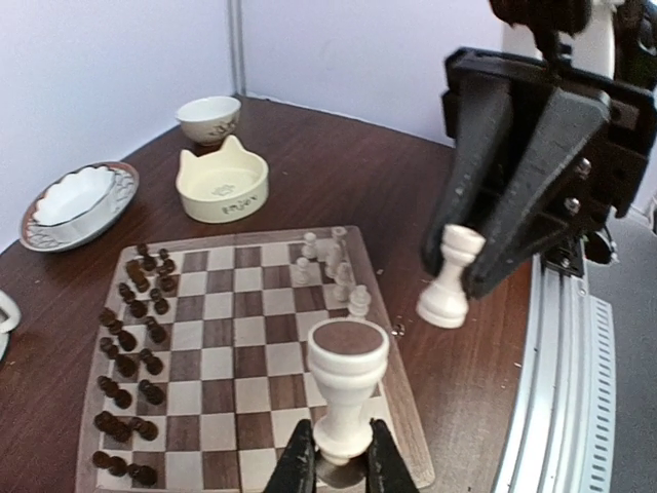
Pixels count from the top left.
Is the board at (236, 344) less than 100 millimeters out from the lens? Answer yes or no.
No

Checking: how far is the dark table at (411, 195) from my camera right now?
497 millimeters

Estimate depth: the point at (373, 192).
497 millimeters

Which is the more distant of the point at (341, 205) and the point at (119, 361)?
The point at (341, 205)

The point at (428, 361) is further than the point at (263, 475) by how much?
101 millimeters

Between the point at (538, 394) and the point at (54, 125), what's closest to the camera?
The point at (538, 394)

